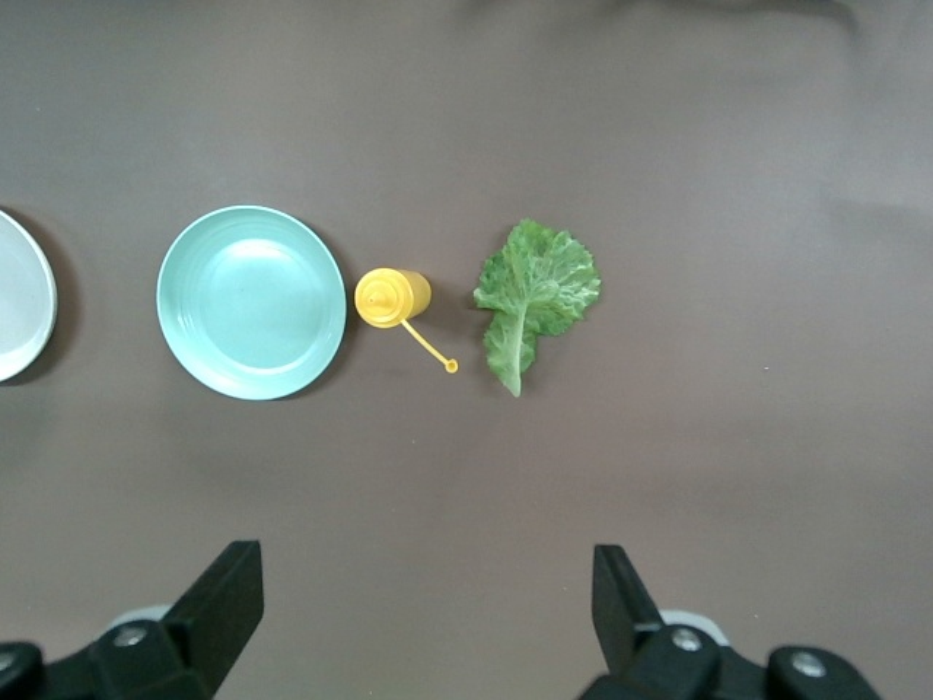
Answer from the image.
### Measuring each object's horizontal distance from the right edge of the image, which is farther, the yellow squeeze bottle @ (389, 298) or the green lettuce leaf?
the yellow squeeze bottle

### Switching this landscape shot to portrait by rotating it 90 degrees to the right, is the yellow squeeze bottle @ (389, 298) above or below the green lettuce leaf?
above

